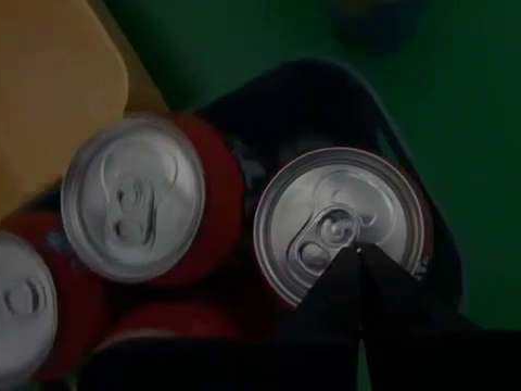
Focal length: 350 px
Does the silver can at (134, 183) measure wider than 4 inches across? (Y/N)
N.
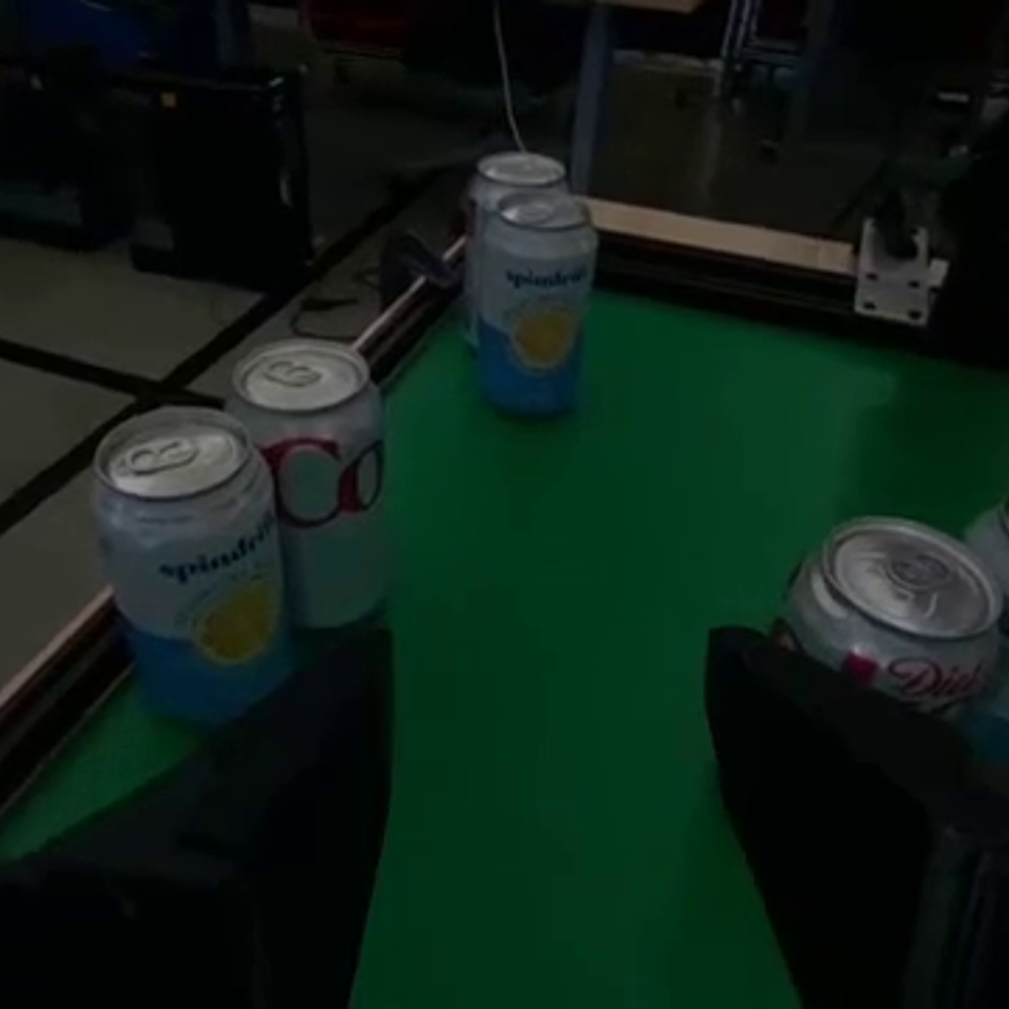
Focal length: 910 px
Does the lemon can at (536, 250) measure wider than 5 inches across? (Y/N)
N.
